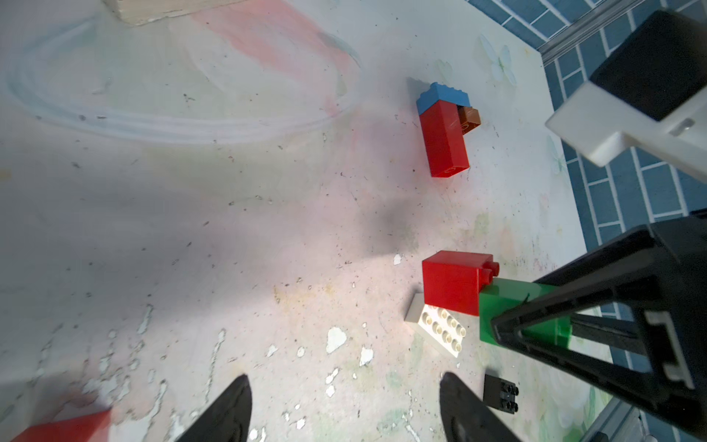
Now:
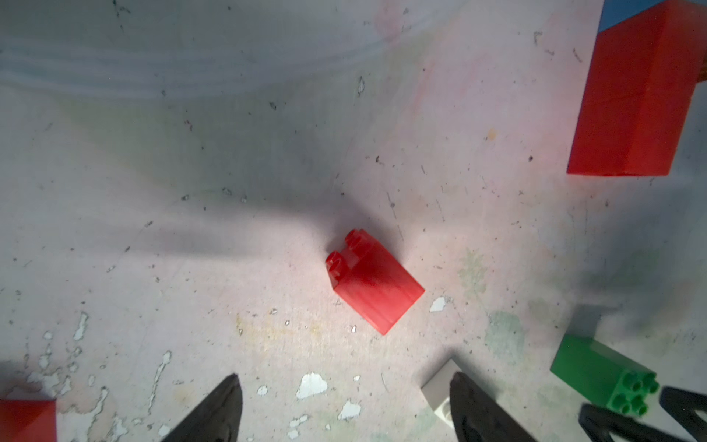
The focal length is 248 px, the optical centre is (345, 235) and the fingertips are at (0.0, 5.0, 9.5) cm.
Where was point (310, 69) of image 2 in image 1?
[297, 129]
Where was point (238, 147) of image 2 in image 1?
[263, 170]
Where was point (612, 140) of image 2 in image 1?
[443, 158]
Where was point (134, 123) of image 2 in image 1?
[196, 158]
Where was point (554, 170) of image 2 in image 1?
[426, 175]
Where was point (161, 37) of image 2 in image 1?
[213, 112]
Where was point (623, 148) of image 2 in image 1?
[449, 160]
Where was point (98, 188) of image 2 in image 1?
[168, 201]
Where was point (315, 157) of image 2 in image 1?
[308, 174]
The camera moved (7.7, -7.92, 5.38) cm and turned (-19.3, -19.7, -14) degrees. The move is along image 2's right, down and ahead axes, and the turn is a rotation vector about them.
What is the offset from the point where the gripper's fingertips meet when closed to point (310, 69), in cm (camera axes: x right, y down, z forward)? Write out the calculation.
Match in image 1: (297, 129)
Lens distortion: small
Corrected for the turn = (297, 129) rotated by (19.3, 19.7, 14) degrees = (429, 6)
Disparity in x = 429 − 310 = 119 px
Pixels from centre = 429 − 345 = 84 px
Depth = (focal length × move right − pixels from centre × move ahead) ÷ disparity = (248 × 7.7 − 84 × 5.38) ÷ 119 = (1909.6 − 451.92) ÷ 119 = 1457.68 ÷ 119 = 12.2 cm
Right of the camera ≈ -1.8 cm
Down from the camera ≈ -7.6 cm
Offset = (right, down, depth) − fingertips = (-1.8, -7.6, 12.2) − (0.0, 5.0, 9.5) = (-1.8, -12.6, 2.7) cm
Would closing now pinch that exact spot? no
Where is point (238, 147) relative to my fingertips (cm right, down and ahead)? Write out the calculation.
Match in image 1: (263, 170)
Lens distortion: small
Corrected for the turn = (263, 170) rotated by (19.3, 19.7, 14) degrees = (376, 63)
Disparity in x = 376 − 238 = 138 px
Pixels from centre = 376 − 345 = 31 px
Depth = (focal length × move right − pixels from centre × move ahead) ÷ disparity = (248 × 7.7 − 31 × 5.38) ÷ 138 = (1909.6 − 166.78) ÷ 138 = 1742.82 ÷ 138 = 12.6 cm
Right of the camera ≈ -5.5 cm
Down from the camera ≈ -4.2 cm
Offset = (right, down, depth) − fingertips = (-5.5, -4.2, 12.6) − (0.0, 5.0, 9.5) = (-5.5, -9.2, 3.1) cm
Would closing now pinch that exact spot? no
